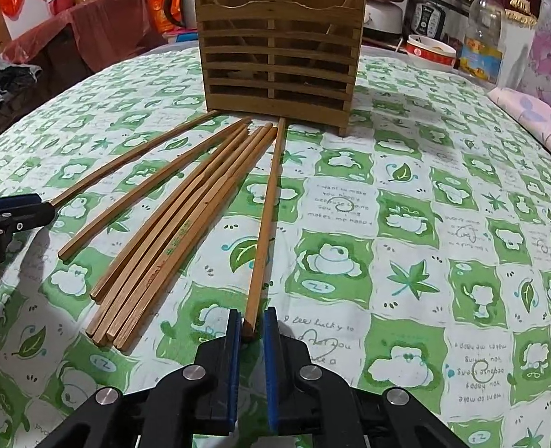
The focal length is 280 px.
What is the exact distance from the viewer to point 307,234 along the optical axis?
0.527ft

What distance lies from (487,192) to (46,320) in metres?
0.336

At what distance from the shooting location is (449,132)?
26.5cm

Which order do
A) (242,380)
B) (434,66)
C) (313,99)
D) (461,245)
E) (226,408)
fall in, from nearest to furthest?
(226,408) → (242,380) → (461,245) → (313,99) → (434,66)

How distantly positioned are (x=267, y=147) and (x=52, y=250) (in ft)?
0.595

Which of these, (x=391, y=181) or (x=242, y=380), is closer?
(x=242, y=380)

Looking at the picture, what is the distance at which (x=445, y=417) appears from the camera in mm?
88

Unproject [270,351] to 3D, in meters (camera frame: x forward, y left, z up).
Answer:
(0.085, 0.001, -0.041)

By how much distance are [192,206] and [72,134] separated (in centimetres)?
23.8

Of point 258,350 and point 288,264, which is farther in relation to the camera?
point 288,264

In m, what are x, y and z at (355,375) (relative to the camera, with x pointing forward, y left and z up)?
(0.106, -0.036, -0.064)

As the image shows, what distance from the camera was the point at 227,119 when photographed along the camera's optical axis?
0.858 ft

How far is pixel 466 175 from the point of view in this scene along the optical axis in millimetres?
209

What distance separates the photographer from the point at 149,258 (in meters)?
0.142

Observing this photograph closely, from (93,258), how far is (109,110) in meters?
0.255

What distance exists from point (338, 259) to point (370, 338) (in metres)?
0.047

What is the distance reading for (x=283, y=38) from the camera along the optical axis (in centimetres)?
20.1

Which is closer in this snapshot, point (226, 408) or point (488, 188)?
point (226, 408)

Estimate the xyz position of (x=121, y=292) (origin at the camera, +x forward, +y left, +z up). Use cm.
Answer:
(12.7, 8.0, -3.4)

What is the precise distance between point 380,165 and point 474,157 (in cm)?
13.0

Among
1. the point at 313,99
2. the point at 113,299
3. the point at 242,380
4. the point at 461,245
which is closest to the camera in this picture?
the point at 242,380

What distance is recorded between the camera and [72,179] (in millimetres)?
201

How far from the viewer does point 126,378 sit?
0.325ft
